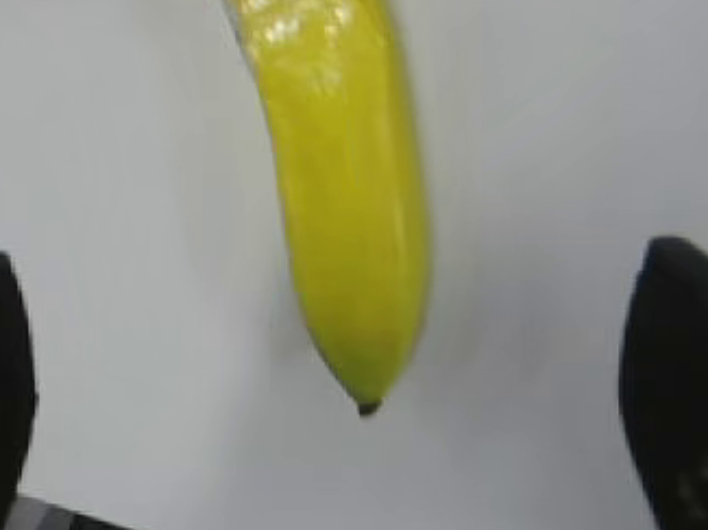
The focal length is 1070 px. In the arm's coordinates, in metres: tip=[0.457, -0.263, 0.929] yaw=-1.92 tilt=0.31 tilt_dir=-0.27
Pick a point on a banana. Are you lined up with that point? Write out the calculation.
Banana: at (277, 3)
Going straight down, the gripper lands at: (341, 172)
Error right in the picture ~ -0.013 m
Error up in the picture ~ 0.037 m
Picture right, in the arm's axes = (cos(yaw), sin(yaw)) = (cos(-1.92), sin(-1.92)) = (-0.342, -0.940)
Picture up, in the arm's axes = (-sin(yaw), cos(yaw)) = (0.940, -0.342)
Move = error right * picture right + error up * picture up = -0.013 * (-0.342, -0.940) + 0.037 * (0.940, -0.342) = (0.039, 0.000) m
Target = tip + move = (0.457, -0.263) + (0.039, 0.000) = (0.496, -0.263) m
Length of the move = sqrt(0.039**2 + 0.000**2) = 0.039 m
Lined up (within 0.02 m)? 0.039 >= 0.02, so no
